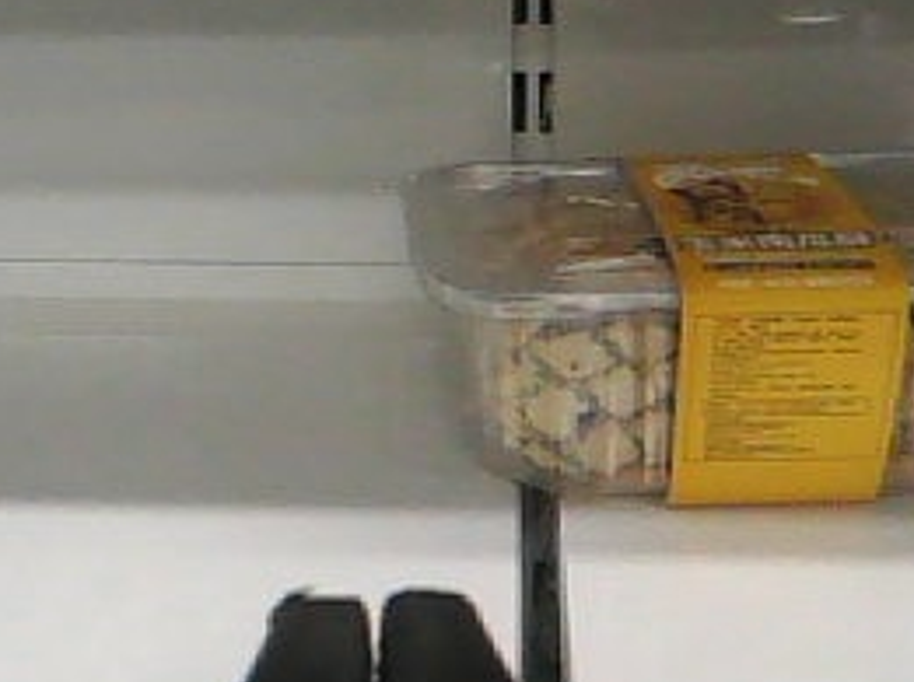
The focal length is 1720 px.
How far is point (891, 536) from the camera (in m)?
0.579
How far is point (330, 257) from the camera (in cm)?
79.7
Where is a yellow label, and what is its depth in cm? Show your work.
Location: (786, 274)
Edge pixels: (682, 332), (910, 319)
Size in the image = √((910 - 682)² + (332 - 319)²) = 228 px
Physical size ≈ 7.3 cm
Depth = focal length × physical size / size in the image = 1720 × 7.3 / 228 = 55.1 cm
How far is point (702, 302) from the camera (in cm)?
55.3
